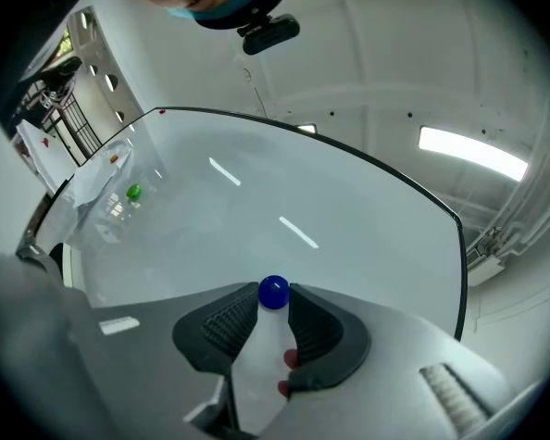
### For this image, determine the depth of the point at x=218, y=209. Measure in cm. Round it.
Around 16 cm.

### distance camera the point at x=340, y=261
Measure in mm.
Somewhere near 133 mm.

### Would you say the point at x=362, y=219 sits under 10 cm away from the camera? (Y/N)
N

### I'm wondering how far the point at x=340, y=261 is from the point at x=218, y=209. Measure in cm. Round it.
About 15 cm apart.

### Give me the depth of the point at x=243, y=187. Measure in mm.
178 mm from the camera.

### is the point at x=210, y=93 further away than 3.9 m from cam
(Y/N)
N

